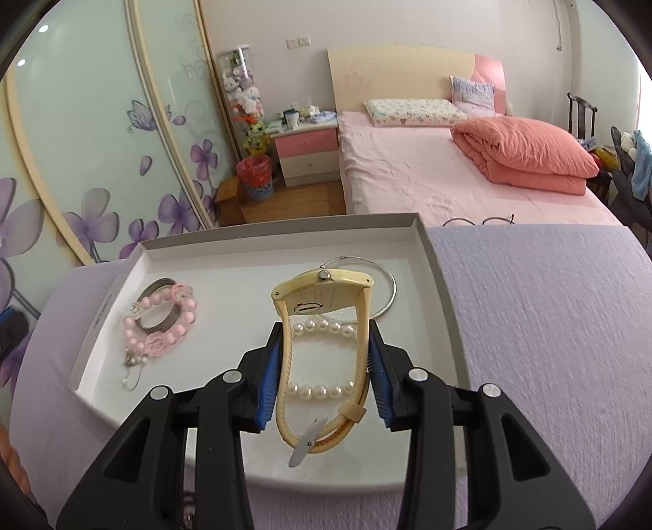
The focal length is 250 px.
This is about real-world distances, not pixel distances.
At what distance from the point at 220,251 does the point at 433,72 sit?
2060mm

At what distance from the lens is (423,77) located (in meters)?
1.411

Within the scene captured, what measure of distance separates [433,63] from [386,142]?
102.6 cm

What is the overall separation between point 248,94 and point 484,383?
6.445 ft

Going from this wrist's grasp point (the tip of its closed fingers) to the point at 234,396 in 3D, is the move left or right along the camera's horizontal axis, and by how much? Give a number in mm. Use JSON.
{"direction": "left", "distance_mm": 30}

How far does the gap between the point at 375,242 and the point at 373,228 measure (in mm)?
14

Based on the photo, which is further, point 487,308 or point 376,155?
point 376,155

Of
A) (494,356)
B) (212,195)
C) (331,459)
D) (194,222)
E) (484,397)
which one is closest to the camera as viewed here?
(484,397)

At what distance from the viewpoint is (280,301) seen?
110 mm

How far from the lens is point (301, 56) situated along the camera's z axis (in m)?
1.392

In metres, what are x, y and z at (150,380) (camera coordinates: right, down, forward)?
(-0.152, 0.101, 0.162)

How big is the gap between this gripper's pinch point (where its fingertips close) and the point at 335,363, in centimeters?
4.7

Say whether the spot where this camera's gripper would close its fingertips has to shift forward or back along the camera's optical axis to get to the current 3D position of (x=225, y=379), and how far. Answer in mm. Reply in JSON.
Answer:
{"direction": "back", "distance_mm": 55}

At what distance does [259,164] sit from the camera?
172.3 cm

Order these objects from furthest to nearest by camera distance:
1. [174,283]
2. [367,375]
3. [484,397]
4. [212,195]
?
[212,195] → [174,283] → [367,375] → [484,397]

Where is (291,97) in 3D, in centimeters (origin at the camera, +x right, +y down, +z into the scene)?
(-25.9, -130.0, 163.3)

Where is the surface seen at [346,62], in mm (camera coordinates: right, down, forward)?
(151, -1461, 1384)

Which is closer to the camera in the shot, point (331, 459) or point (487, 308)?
point (331, 459)

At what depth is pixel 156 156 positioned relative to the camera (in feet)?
3.208

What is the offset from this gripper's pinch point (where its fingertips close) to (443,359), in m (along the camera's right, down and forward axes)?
(0.077, 0.026, 0.016)

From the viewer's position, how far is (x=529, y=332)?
14.8cm

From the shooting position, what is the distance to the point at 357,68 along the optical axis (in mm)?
1413

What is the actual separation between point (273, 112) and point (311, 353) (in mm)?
2039

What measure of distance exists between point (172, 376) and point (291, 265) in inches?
5.87

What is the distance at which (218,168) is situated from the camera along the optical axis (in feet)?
5.322

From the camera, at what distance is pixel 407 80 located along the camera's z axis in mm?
1444

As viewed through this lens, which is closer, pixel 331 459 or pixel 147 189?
pixel 331 459
